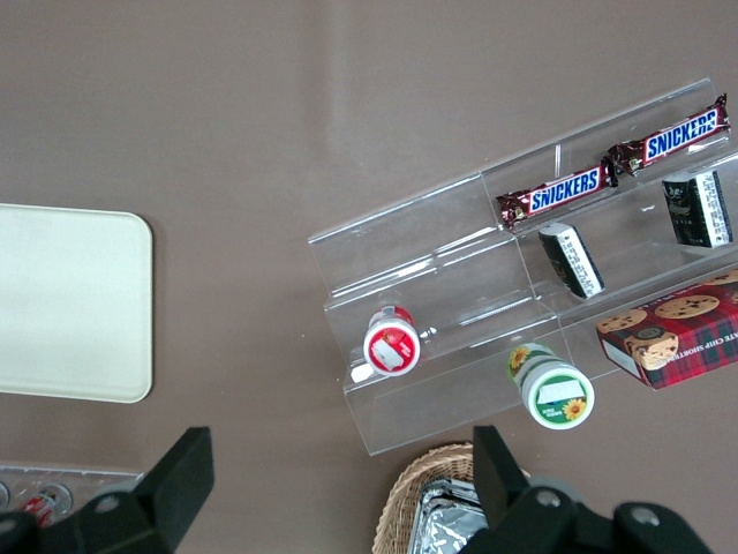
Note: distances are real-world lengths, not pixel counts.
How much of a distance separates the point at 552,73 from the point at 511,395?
378 mm

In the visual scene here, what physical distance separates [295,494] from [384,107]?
0.526 m

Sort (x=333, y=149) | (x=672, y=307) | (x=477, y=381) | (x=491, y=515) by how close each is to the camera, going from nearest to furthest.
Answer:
(x=491, y=515) < (x=672, y=307) < (x=477, y=381) < (x=333, y=149)

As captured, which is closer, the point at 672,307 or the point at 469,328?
the point at 672,307

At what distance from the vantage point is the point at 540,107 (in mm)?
550

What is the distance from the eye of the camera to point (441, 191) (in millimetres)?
563

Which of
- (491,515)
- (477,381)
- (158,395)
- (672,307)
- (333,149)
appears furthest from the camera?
(158,395)

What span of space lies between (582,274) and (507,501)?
1.224ft

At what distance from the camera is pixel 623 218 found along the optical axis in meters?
0.563

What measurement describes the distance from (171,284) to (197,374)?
0.411 feet

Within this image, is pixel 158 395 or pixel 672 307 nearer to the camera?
pixel 672 307

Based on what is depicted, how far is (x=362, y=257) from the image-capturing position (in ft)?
1.906

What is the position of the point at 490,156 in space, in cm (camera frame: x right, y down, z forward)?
(14.0, -14.3, 55.8)

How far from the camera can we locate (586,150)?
1.811 feet

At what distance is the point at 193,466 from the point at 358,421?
0.404 meters

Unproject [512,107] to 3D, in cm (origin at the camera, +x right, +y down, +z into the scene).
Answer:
(16.4, -19.9, 55.1)

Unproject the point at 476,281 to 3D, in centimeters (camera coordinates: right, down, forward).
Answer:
(12.8, 0.9, 58.1)

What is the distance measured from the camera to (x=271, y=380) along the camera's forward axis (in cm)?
61.1

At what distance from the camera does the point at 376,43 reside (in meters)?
0.545

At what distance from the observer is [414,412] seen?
1.712 feet

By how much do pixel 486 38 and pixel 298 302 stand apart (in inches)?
15.47

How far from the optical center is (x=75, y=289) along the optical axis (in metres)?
0.612
